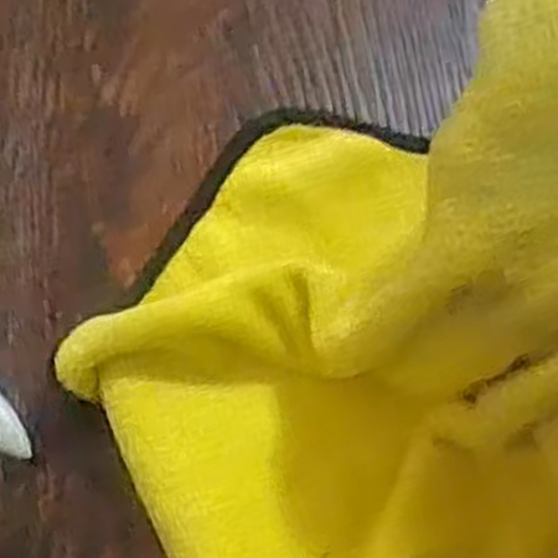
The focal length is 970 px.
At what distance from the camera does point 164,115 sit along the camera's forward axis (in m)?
0.400

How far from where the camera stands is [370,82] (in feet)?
1.329

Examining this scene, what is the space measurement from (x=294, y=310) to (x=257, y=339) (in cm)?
1.6

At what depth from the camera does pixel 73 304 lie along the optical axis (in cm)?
37.1

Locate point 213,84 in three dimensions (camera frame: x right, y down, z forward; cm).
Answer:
(-2.6, -7.9, 40.5)

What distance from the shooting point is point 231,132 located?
0.395 metres

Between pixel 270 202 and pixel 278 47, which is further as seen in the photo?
pixel 278 47

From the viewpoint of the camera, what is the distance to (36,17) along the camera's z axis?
42.1cm

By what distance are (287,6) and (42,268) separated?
152 millimetres

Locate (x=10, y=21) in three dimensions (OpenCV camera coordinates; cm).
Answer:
(-11.2, -10.7, 42.1)

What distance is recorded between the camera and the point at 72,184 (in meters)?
0.392

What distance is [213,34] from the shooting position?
41.4cm

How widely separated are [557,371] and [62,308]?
19.1cm

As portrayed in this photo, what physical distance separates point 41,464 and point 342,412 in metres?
0.110

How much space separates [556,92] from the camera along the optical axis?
253 mm

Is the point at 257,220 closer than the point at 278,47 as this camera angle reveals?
Yes

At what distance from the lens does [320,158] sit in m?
0.378

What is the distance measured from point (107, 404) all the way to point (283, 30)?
0.591 feet

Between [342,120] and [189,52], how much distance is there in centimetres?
7.1

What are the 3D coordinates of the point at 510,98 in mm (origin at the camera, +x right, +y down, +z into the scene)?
(62, -48, 259)
